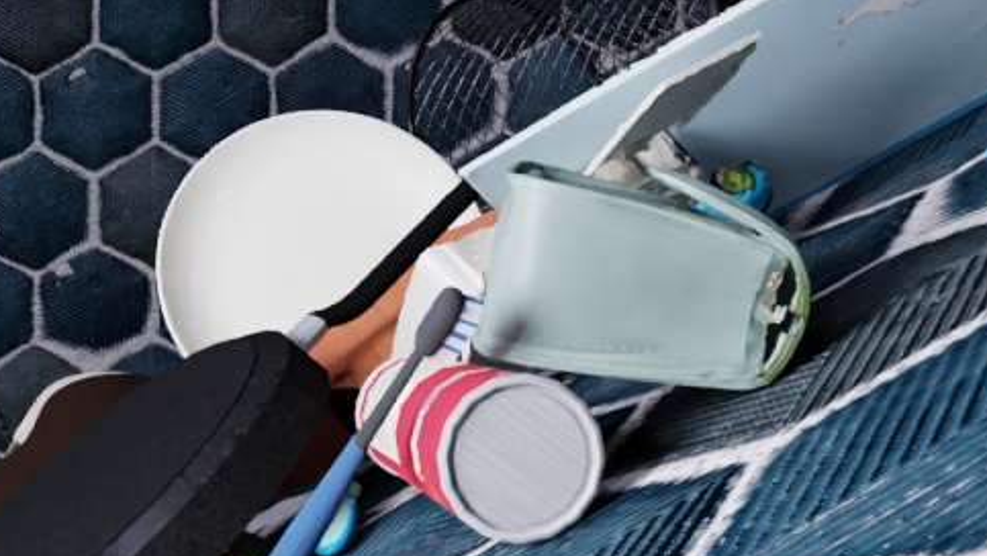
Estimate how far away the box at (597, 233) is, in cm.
77.3
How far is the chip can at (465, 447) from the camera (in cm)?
65.6
